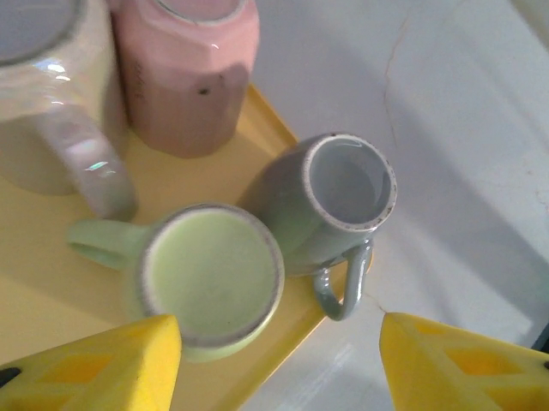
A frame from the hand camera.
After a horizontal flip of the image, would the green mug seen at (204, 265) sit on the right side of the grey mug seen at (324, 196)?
Yes.
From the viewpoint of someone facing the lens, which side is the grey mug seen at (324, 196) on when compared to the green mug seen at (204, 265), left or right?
Left.
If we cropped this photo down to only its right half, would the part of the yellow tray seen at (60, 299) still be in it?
No.
